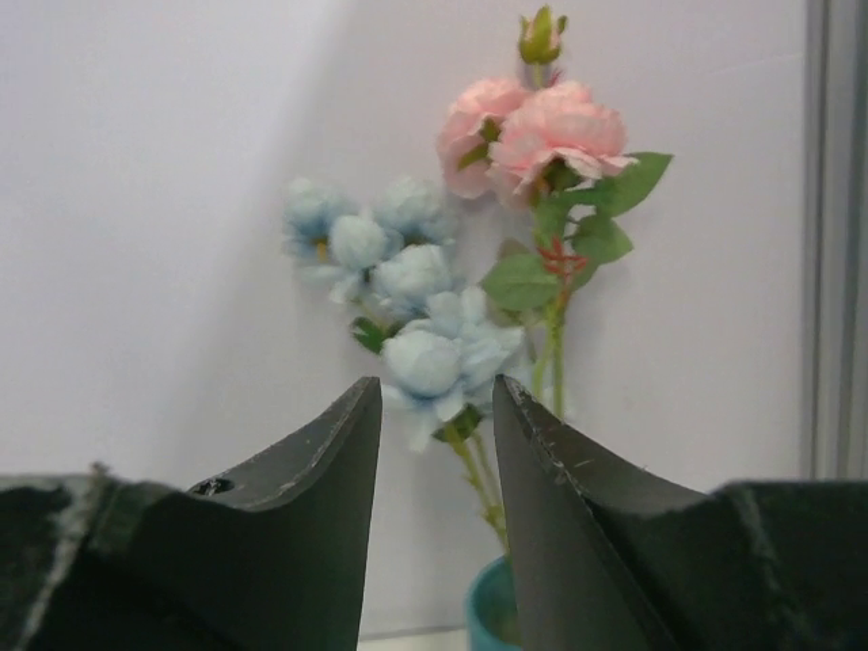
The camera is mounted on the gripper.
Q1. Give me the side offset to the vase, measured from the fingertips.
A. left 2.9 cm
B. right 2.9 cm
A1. B

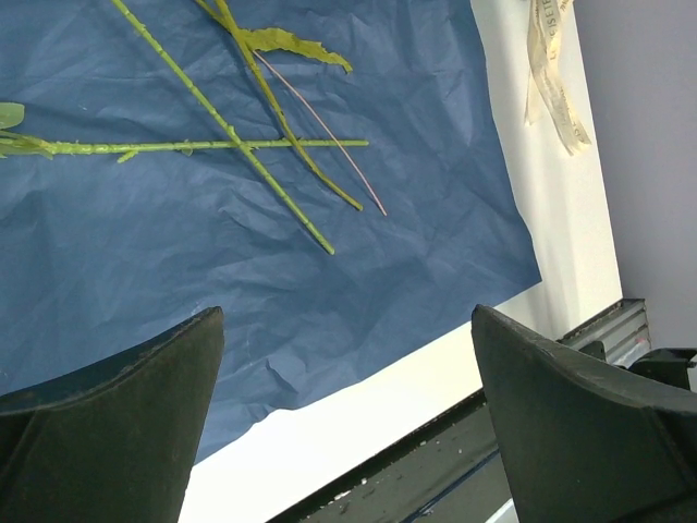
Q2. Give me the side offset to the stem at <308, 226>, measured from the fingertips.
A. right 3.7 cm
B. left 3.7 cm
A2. B

